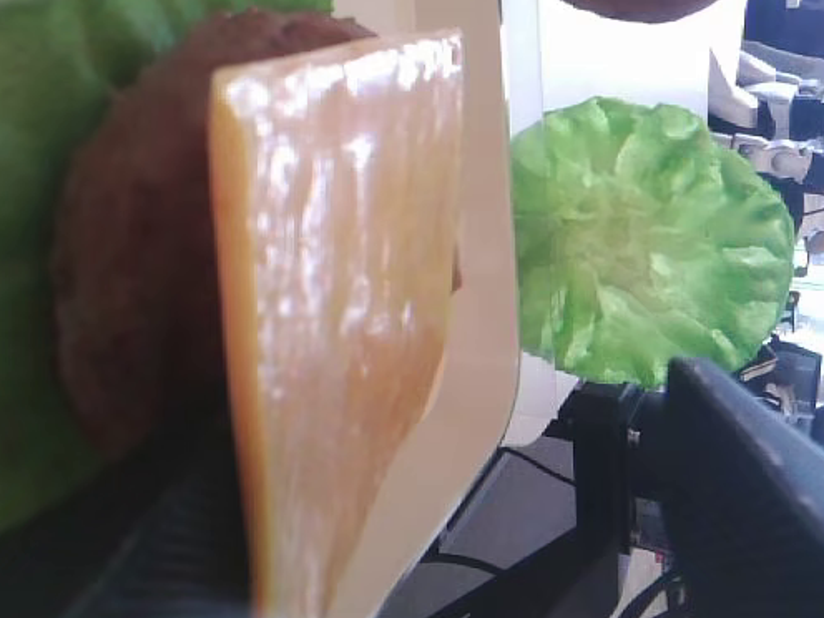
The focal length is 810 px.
Tell me whether the patty at <135, 278> sits left of the fingers. Yes.
